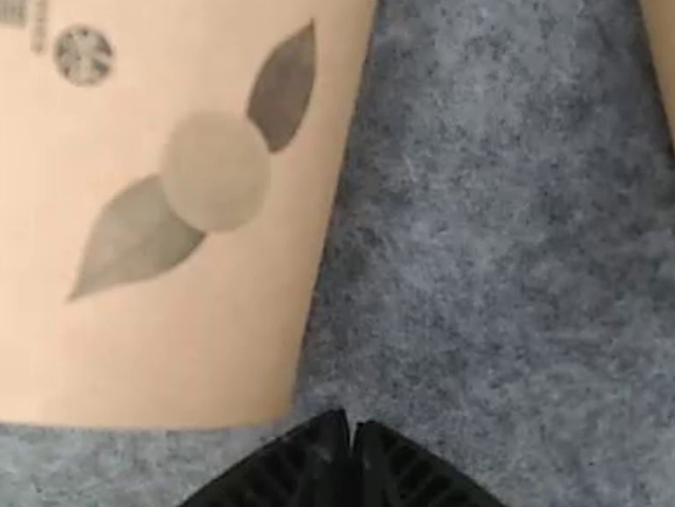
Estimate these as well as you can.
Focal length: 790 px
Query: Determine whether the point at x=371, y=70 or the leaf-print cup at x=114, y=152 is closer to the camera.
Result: leaf-print cup at x=114, y=152
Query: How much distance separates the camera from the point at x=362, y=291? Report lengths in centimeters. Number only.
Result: 13.9
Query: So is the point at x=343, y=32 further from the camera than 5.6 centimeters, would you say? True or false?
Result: True.
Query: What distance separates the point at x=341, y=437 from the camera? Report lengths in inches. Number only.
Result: 4.9
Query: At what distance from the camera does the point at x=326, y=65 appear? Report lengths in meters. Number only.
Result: 0.100
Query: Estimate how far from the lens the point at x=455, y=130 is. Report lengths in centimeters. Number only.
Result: 14.4
